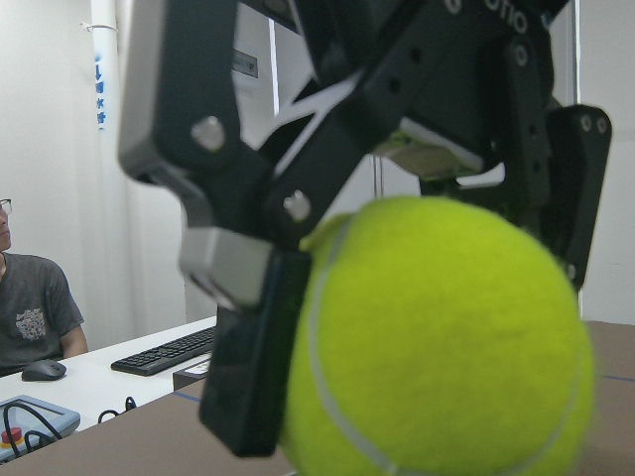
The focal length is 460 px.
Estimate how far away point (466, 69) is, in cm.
11.3
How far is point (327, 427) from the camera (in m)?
0.089
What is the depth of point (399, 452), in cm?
8.8
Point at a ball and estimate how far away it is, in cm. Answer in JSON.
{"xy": [442, 361], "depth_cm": 8.8}
